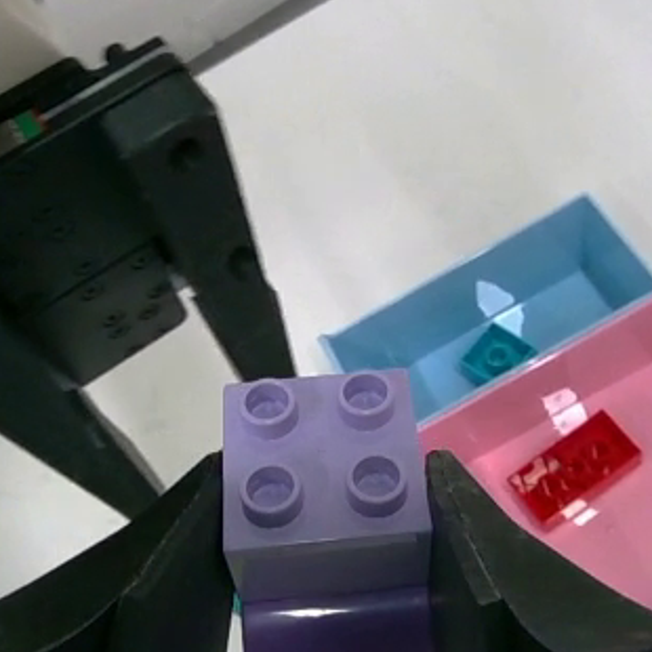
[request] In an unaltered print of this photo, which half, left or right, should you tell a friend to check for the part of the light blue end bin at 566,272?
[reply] right
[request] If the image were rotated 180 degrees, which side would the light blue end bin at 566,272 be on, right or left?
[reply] left
